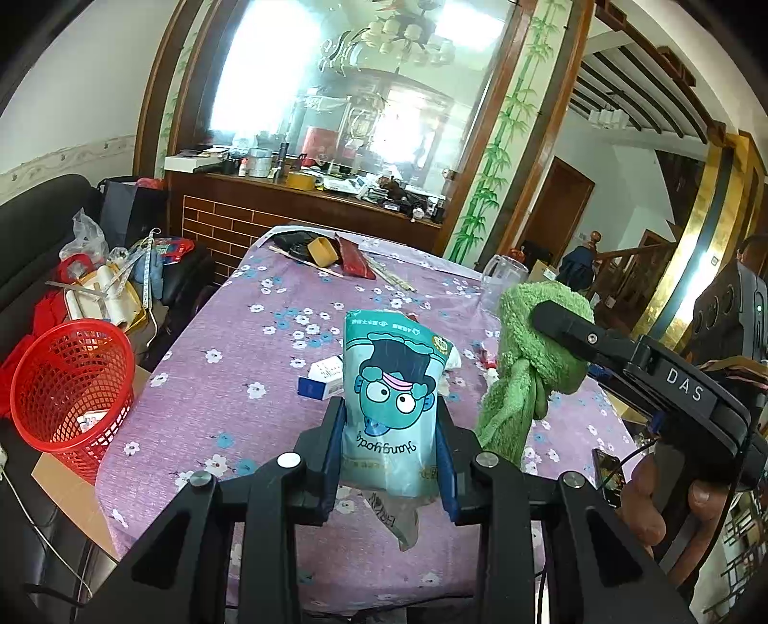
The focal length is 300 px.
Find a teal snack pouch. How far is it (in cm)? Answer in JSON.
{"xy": [393, 358], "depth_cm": 11.1}
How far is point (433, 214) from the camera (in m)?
1.054
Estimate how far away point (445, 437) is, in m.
0.094
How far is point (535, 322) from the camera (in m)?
0.151
